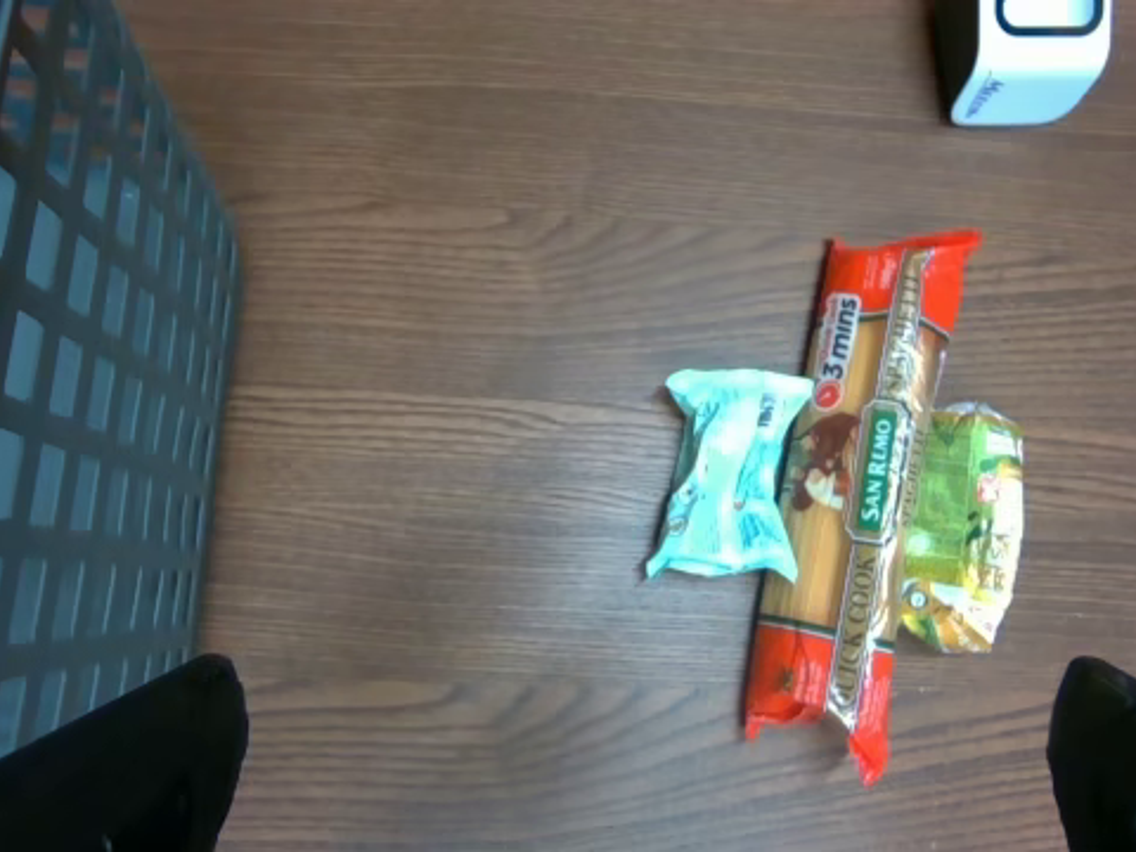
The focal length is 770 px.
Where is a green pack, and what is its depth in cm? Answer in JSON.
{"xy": [723, 524], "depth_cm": 42.1}
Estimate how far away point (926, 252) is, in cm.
44.6
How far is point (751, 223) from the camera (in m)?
0.500
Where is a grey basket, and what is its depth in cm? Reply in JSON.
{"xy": [60, 292], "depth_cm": 25.8}
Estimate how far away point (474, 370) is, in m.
0.462
